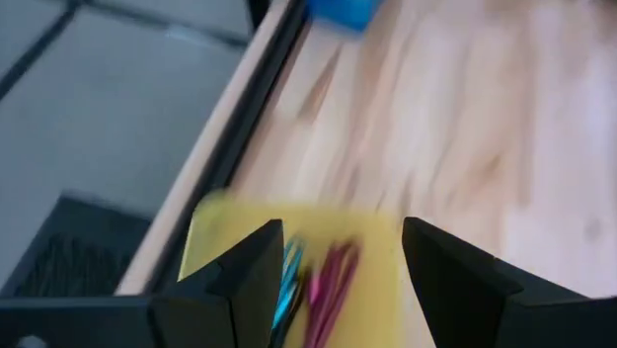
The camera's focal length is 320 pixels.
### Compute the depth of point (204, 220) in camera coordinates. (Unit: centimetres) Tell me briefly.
Seen from the camera, point (204, 220) lies at a depth of 25.0 centimetres.

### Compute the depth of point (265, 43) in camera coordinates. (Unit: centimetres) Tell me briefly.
Seen from the camera, point (265, 43) lies at a depth of 32.0 centimetres.

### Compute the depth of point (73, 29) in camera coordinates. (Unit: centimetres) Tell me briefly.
Seen from the camera, point (73, 29) lies at a depth of 145.8 centimetres.

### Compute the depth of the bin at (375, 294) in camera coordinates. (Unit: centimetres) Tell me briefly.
Seen from the camera, the bin at (375, 294) lies at a depth of 23.6 centimetres.

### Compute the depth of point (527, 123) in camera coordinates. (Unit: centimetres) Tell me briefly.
Seen from the camera, point (527, 123) lies at a depth of 29.9 centimetres.

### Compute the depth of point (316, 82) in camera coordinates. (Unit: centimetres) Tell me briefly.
Seen from the camera, point (316, 82) lies at a depth of 31.7 centimetres.

